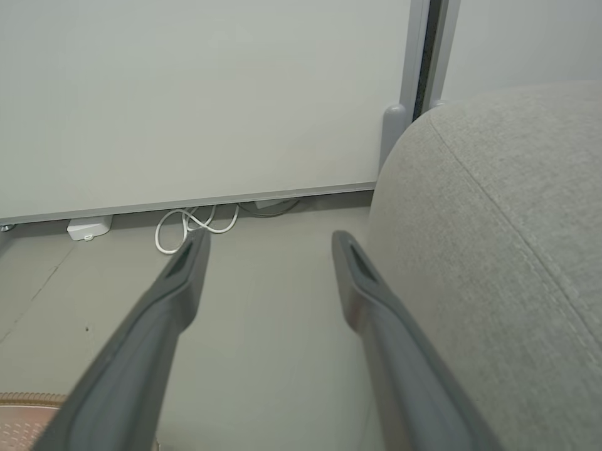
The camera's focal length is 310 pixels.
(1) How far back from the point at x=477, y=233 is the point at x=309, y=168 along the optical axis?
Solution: 18.0 inches
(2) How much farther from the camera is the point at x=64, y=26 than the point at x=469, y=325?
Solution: 10.7 inches
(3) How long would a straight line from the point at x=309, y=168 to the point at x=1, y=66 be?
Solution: 23.2 inches
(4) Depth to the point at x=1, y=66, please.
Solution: 18.4 inches
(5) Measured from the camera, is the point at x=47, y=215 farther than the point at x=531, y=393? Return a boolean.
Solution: true
